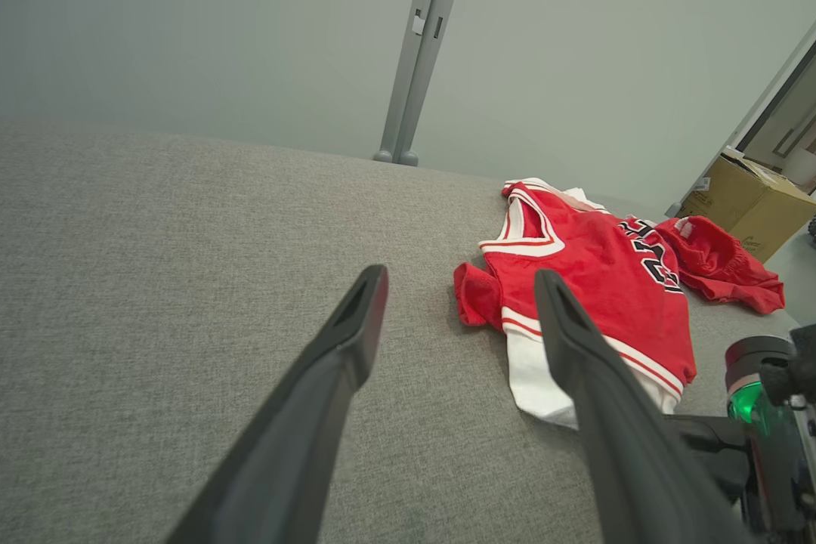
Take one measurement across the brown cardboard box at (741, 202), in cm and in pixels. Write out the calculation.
Real size ≈ 29.1 cm
Edge pixels: (708, 184), (795, 231)
Apparent size = √((795 − 708)² + (231 − 184)²) = 99 px
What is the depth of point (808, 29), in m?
0.780
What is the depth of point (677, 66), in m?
0.768
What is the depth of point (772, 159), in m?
2.796
